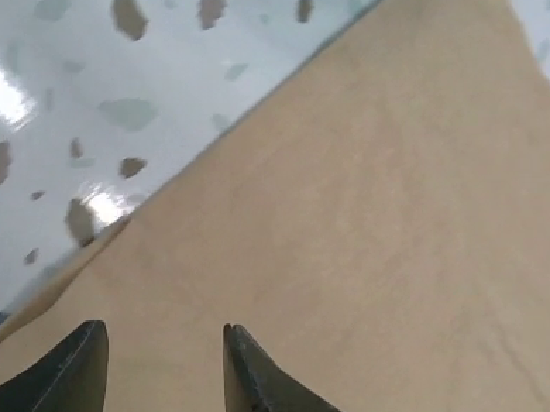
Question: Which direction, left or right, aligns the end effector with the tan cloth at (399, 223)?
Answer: right

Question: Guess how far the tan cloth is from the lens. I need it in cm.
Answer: 30.1

